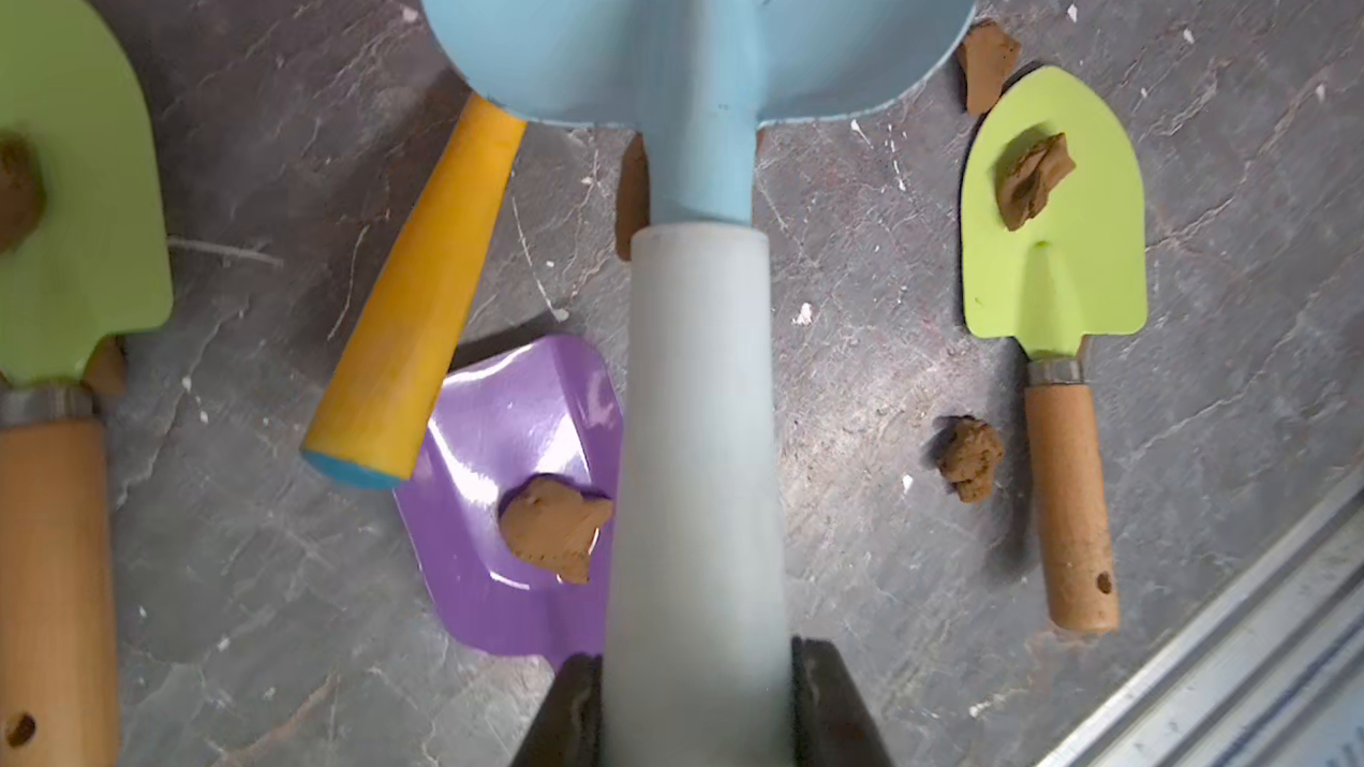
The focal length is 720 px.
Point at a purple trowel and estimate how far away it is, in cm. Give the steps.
Position in the image: (524, 418)
Edge pixels: (494, 653), (517, 348)
Apparent size = √((517 − 494)² + (653 − 348)²) = 306 px
Physical size ≈ 8.7 cm
Depth = focal length × physical size / apparent size = 720 × 8.7 / 306 = 20.5 cm
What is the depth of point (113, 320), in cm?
18.5
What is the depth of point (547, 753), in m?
0.063
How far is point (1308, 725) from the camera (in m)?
0.328
